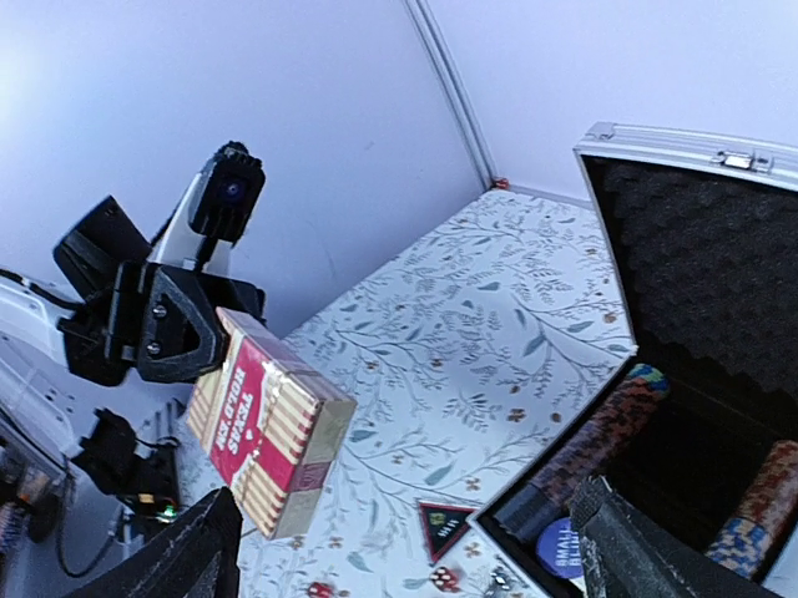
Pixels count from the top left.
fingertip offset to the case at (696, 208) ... right 6.5 inches, up 1.9 inches, forward 5.3 inches
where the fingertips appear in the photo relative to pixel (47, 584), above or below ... above
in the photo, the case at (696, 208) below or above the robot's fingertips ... above
